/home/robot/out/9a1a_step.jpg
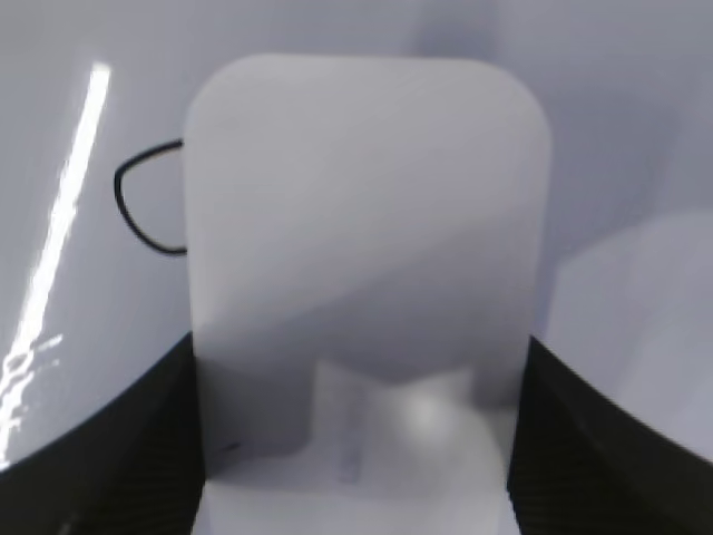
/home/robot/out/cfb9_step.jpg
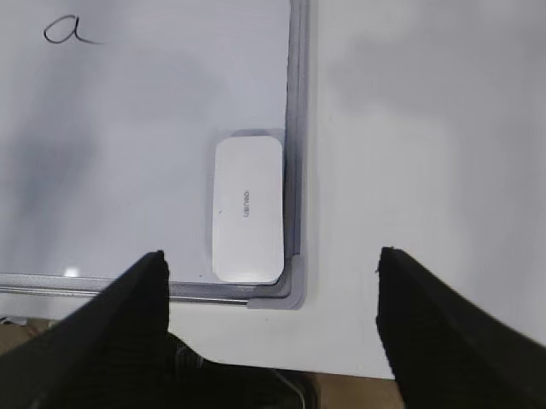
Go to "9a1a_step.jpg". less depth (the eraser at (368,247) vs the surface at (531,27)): the eraser at (368,247)
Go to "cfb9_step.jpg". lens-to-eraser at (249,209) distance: 15.1 in
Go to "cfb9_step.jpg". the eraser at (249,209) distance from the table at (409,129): 6.8 in
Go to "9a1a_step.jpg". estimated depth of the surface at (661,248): 6.2 in
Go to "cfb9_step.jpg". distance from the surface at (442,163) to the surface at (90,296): 13.6 in
